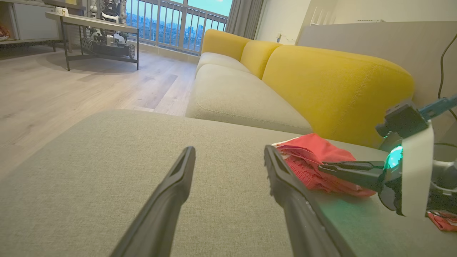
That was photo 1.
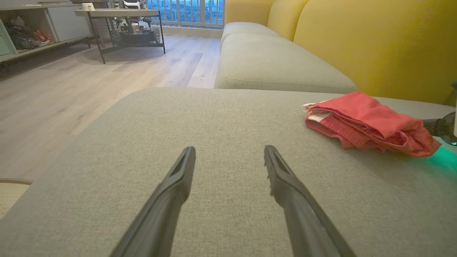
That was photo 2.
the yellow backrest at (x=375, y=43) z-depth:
0.646 metres
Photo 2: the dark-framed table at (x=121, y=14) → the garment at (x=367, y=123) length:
2.168 metres
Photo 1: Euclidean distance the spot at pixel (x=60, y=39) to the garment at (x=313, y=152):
3.130 metres
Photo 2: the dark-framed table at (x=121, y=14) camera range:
1.613 metres
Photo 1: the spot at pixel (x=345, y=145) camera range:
0.581 metres
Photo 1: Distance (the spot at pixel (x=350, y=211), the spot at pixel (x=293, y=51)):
1.221 metres
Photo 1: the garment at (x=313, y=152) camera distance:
0.305 metres
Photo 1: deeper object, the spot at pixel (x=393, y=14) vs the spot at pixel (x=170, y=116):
The spot at pixel (x=393, y=14)
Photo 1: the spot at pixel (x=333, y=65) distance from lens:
0.813 metres
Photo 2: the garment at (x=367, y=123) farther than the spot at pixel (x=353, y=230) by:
0.052 metres
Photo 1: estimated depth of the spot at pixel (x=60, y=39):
2.068 metres
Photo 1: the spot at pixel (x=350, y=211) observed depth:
0.293 metres
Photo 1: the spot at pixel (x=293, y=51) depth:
1.233 metres
